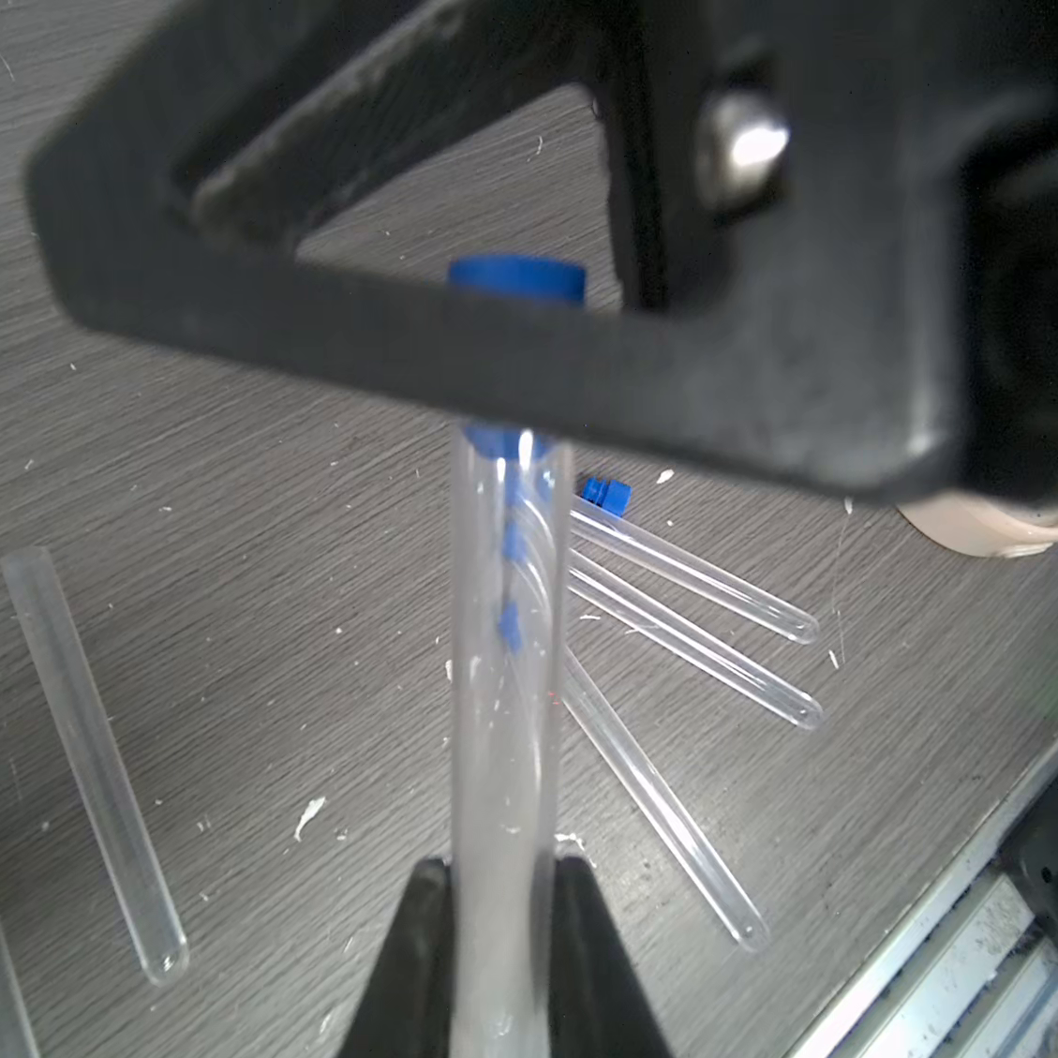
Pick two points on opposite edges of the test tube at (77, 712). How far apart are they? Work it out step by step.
Actual span ≈ 15.5 cm
Endpoints: (20, 550), (172, 978)
Span in pixels = √((172 − 20)² + (978 − 550)²) = 454 px
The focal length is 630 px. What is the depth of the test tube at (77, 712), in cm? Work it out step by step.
Distance = focal length × actual span / span in pixels = 630 × 15.5 / 454 = 21.5 cm
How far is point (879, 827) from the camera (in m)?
0.287
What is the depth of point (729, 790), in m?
0.275
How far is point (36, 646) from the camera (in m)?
0.232
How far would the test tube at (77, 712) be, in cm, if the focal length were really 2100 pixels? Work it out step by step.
Distance = focal length × actual span / span in pixels = 2100 × 15.5 / 454 = 71.7 cm
